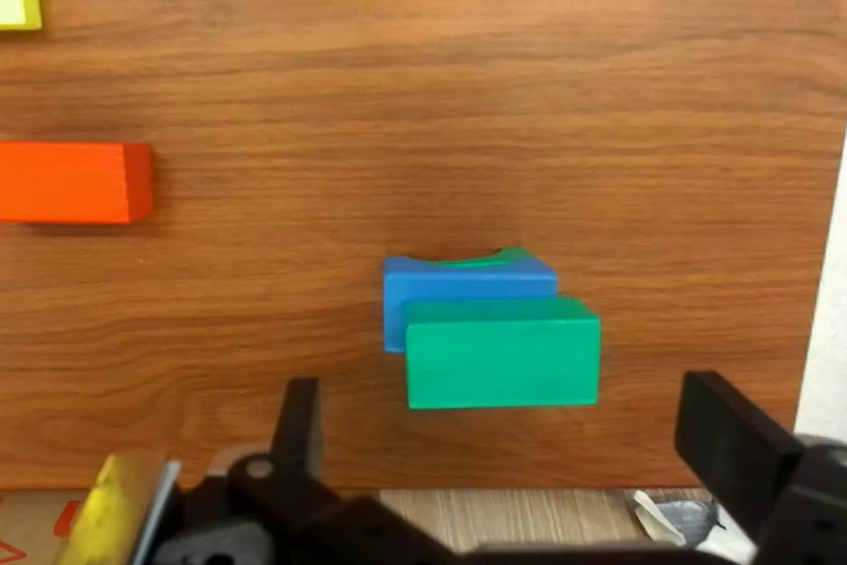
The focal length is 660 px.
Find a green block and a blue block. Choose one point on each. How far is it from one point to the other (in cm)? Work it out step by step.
Green block: at (500, 352), depth ≈ 21.0 cm
Blue block: at (504, 276), depth ≈ 22.8 cm
Difference across the image ≈ 2.6 cm
Depth difference = 22.8 − 21.0 = 1.8 cm
Straight-line distance = √(difference across the image² + depth difference²) = √(2.6² + 1.8²) = 3.2 cm
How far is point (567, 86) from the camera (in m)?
0.268
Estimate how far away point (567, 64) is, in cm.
26.5
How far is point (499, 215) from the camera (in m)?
0.284
